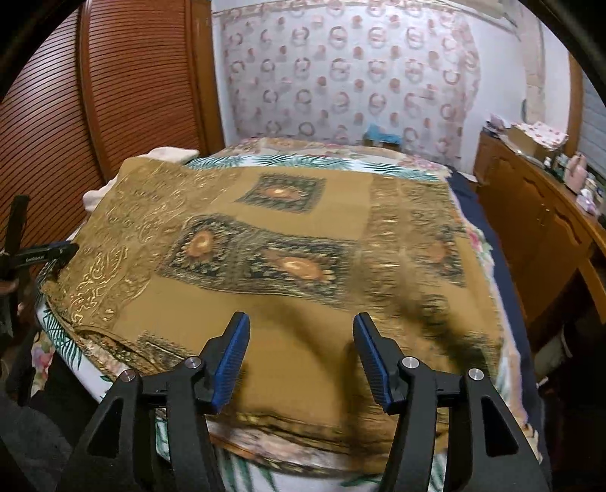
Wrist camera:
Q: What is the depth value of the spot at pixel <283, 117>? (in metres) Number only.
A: 1.864
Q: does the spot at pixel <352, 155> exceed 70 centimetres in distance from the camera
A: yes
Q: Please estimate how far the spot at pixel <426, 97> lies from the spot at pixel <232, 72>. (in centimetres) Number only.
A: 174.5
